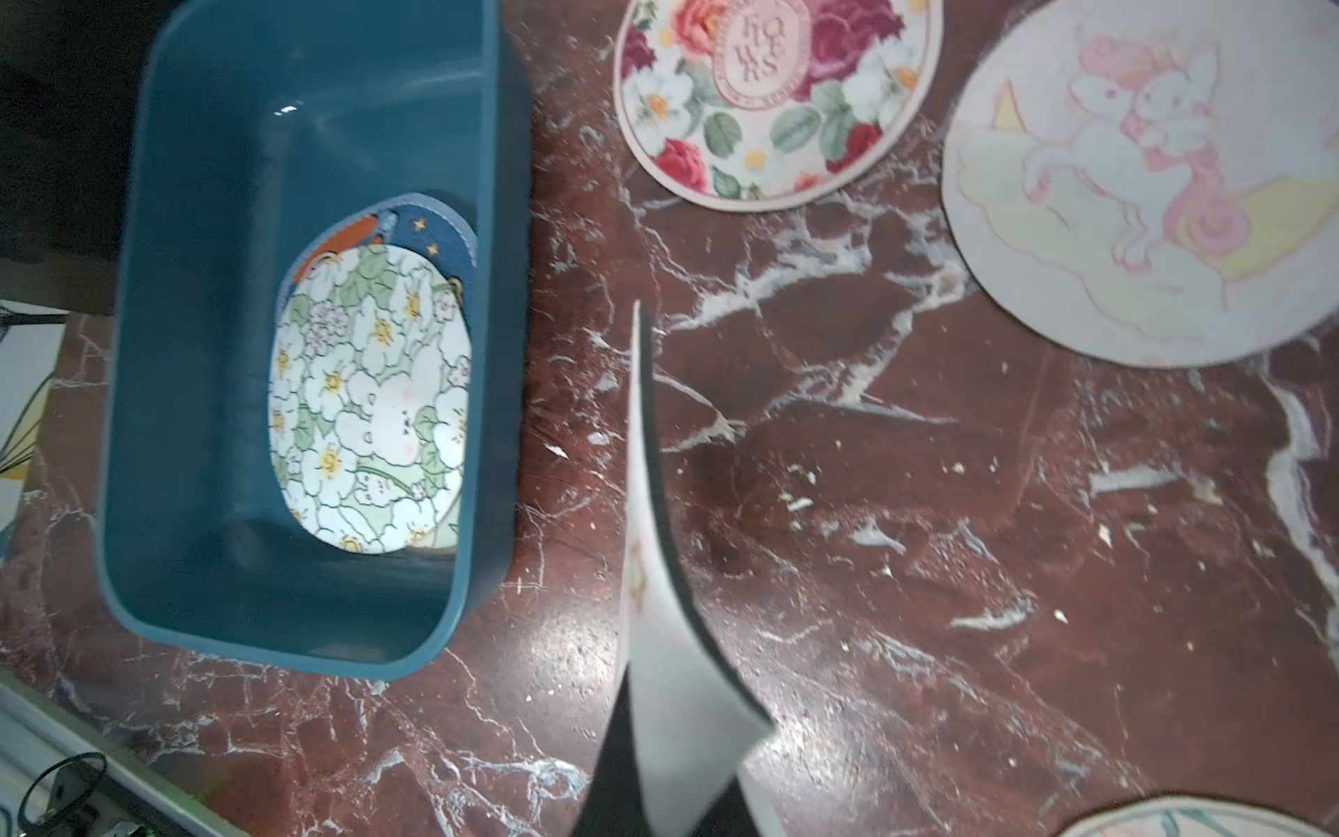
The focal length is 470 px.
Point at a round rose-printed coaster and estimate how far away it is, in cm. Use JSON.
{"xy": [764, 94], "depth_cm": 26.6}
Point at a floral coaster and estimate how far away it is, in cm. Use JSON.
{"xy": [369, 361], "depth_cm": 29.0}
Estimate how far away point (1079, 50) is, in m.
0.231
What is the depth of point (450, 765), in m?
0.287
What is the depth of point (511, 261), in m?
0.251
